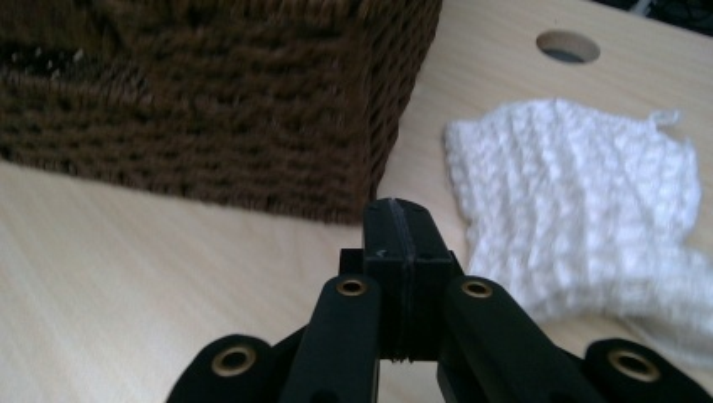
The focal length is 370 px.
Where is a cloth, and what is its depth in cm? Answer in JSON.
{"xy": [580, 219], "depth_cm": 16.0}
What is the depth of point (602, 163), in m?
0.169
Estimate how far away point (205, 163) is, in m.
0.187
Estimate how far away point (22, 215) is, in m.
0.210
